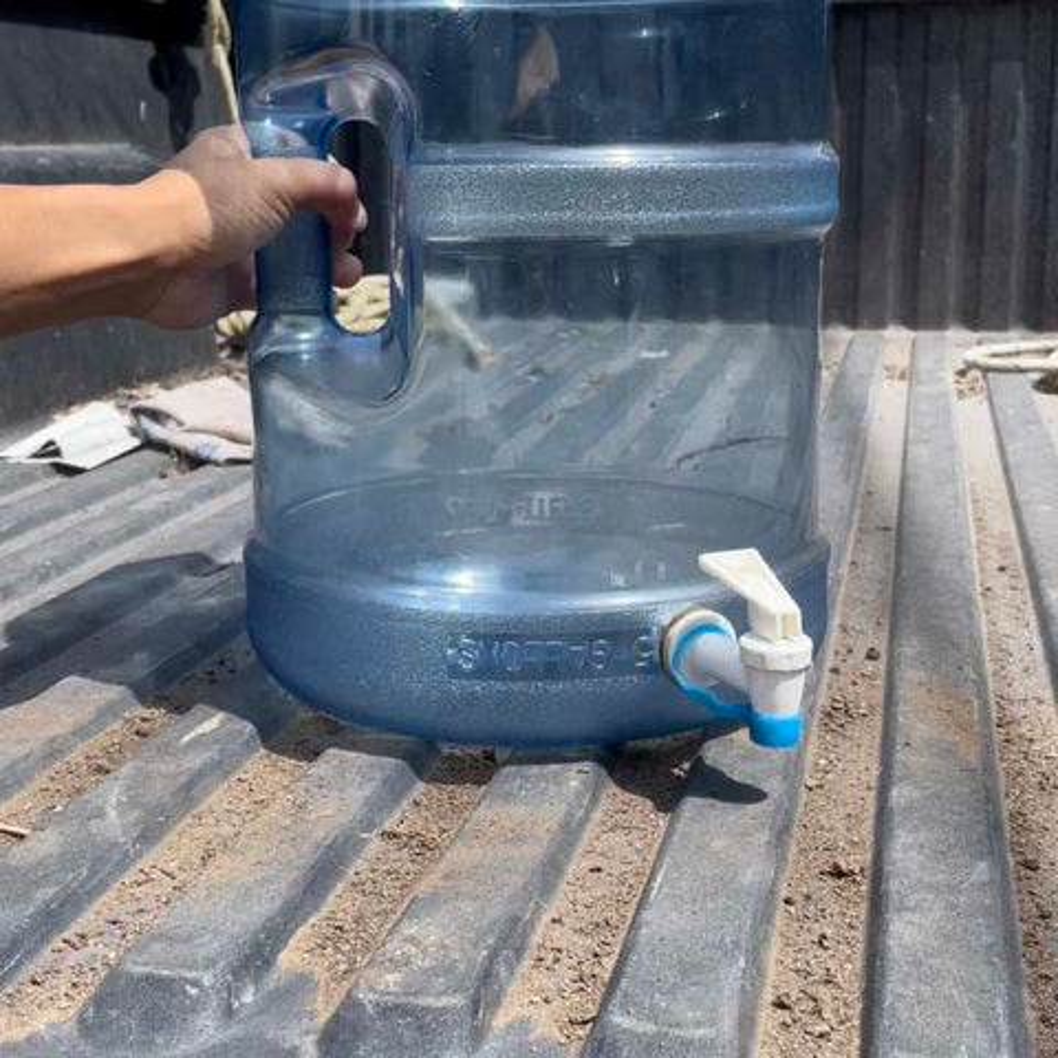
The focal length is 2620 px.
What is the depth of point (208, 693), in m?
1.281
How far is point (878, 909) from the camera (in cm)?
103.2
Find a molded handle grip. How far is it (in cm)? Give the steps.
Position in the image: (309, 241)
Endpoints: (327, 56), (353, 395)
Size in the image = sqrt((353 - 327)^2 + (395 - 56)^2) = 340 px
True size: about 16.4 cm
Distance from the camera = focal length * true size / size in the image = 2620 * 16.4 / 340 = 126.4 cm
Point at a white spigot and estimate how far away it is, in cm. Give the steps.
Position in the image: (748, 653)
Endpoints: (717, 552), (774, 746)
Size in the image = sqrt((774 - 717)^2 + (746 - 552)^2) = 202 px
True size: about 8.5 cm
Distance from the camera = focal length * true size / size in the image = 2620 * 8.5 / 202 = 110.2 cm
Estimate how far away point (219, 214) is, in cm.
114.9
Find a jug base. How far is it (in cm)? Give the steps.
Position in the image: (481, 640)
Endpoints: (252, 627), (821, 640)
Size in the image = sqrt((821 - 252)^2 + (640 - 627)^2) = 569 px
True size: about 25.5 cm
Distance from the camera = focal length * true size / size in the image = 2620 * 25.5 / 569 = 117.4 cm
